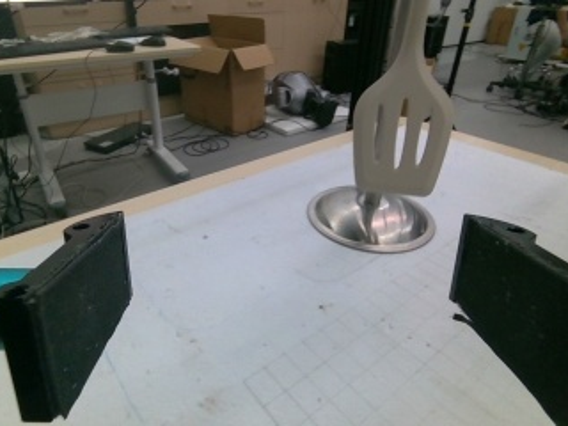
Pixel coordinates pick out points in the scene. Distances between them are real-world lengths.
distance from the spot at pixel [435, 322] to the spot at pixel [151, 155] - 81.0 inches
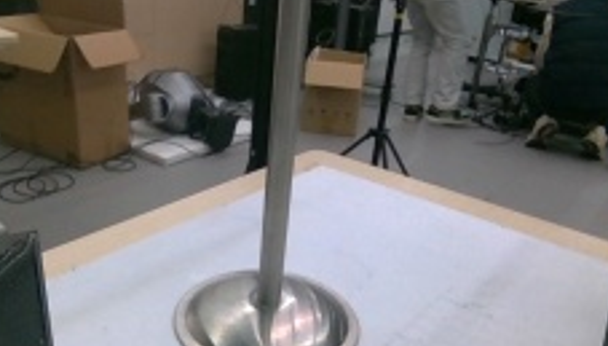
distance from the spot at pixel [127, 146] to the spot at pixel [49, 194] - 20.2 inches
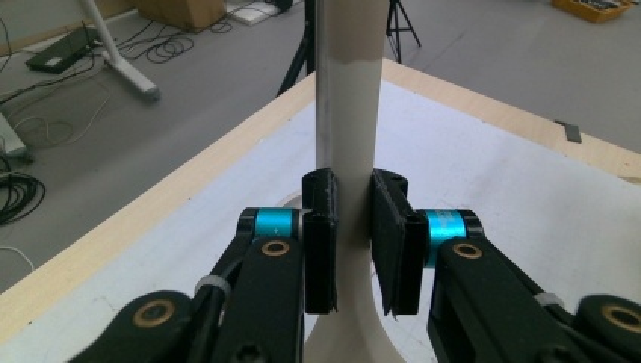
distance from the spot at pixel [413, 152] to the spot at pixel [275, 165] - 8.1 inches
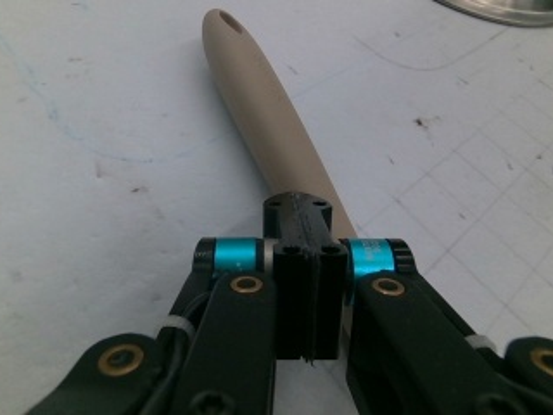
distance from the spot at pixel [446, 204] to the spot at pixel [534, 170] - 1.9 inches
